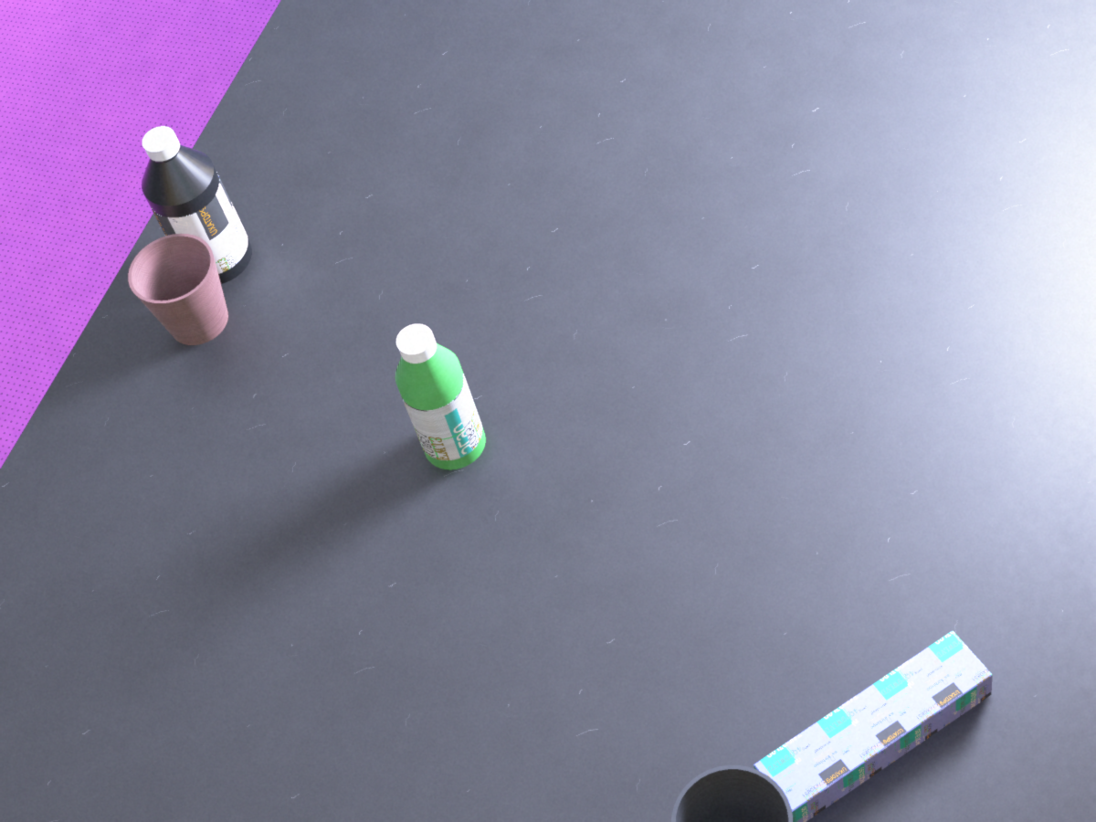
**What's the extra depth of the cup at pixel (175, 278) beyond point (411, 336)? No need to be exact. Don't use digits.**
Twenty-four centimetres.

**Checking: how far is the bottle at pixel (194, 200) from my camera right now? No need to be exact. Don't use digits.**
One hundred seventy centimetres.

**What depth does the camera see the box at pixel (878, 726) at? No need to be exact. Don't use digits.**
One hundred thirty-eight centimetres.

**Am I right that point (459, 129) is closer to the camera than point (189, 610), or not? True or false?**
False.

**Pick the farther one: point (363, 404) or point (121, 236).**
Point (121, 236).

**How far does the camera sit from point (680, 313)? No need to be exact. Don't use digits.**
One hundred sixty-eight centimetres.

